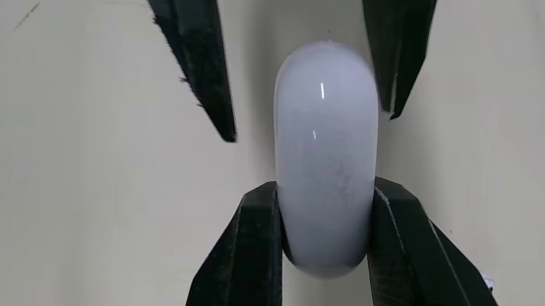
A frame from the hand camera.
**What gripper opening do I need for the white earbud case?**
20 mm

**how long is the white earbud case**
50 mm

